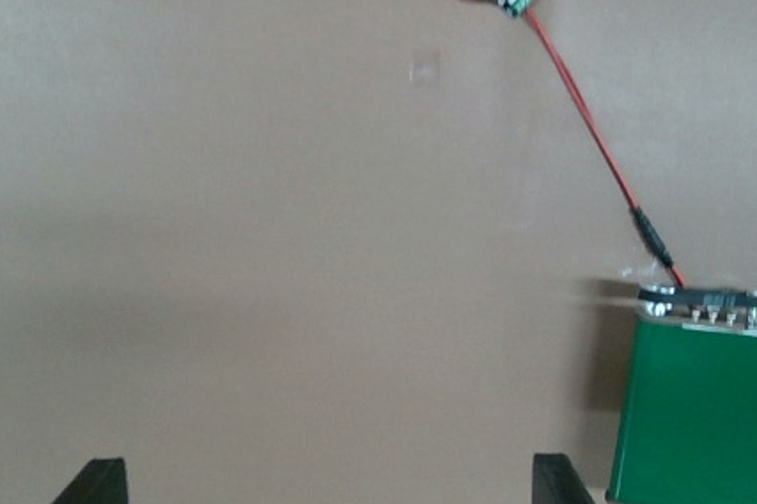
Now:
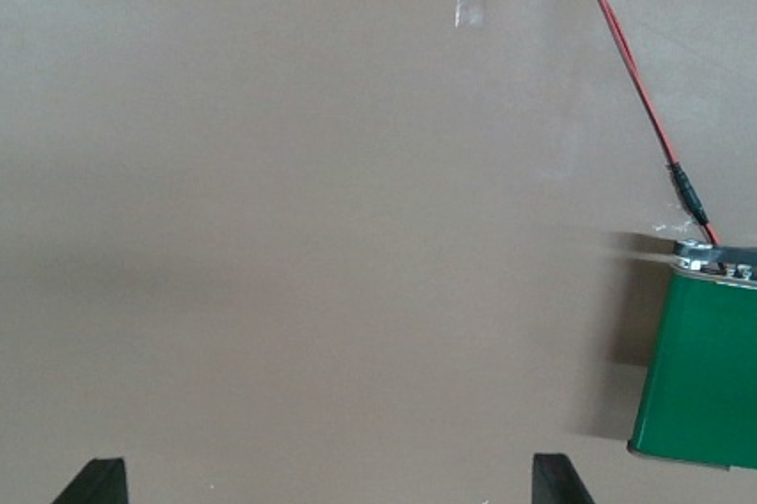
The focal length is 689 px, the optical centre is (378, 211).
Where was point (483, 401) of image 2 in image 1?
[459, 455]
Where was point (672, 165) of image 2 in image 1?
[634, 210]
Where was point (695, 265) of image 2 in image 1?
[660, 309]
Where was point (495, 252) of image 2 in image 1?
[463, 304]
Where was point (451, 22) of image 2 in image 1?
[406, 80]
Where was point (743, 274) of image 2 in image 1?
[709, 315]
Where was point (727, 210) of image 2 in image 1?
[692, 251]
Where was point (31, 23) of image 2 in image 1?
out of view
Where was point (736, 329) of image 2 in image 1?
[705, 372]
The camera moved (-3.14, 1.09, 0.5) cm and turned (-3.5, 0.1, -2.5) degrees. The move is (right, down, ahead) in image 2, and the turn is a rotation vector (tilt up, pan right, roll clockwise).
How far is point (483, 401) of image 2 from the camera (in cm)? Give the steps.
In image 1: (459, 455)
Lens distortion: small
Without the rotation = (459, 455) rotated by (3.5, -0.1, 2.5) degrees = (447, 412)
Shift in x = 447 - 483 = -36 px
Pixels from centre = 447 - 378 = 69 px
Depth = (focal length * move right - pixels from centre * move ahead) / shift = (689 * (-3.14) - 69 * 0.5) / (-36) = (-2163.46 - 34.5) / (-36) = -2197.96 / (-36) = 61.1 cm
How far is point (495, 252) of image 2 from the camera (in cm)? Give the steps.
In image 1: (463, 304)
Lens distortion: small
Without the rotation = (463, 304) rotated by (3.5, -0.1, 2.5) degrees = (458, 265)
Shift in x = 458 - 495 = -37 px
Pixels from centre = 458 - 378 = 80 px
Depth = (focal length * move right - pixels from centre * move ahead) / shift = (689 * (-3.14) - 80 * 0.5) / (-37) = (-2163.46 - 40) / (-37) = -2203.46 / (-37) = 59.6 cm
